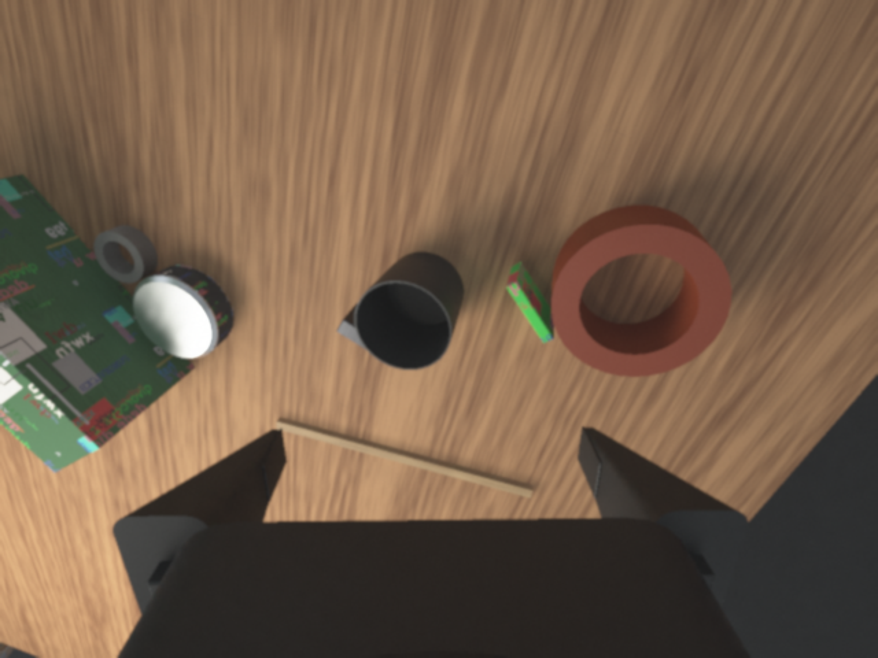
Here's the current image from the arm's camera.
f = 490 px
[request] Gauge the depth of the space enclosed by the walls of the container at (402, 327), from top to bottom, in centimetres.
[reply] 6.7
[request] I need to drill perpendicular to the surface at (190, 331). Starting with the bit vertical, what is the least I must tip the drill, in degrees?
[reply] 0
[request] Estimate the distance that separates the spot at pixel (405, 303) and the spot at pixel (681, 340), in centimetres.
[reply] 21.5
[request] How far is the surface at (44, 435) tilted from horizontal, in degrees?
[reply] 0
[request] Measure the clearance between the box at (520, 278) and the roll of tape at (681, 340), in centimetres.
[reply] 0.6
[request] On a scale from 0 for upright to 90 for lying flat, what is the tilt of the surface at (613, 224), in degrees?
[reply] 1
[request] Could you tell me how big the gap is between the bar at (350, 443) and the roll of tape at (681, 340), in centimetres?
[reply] 17.7
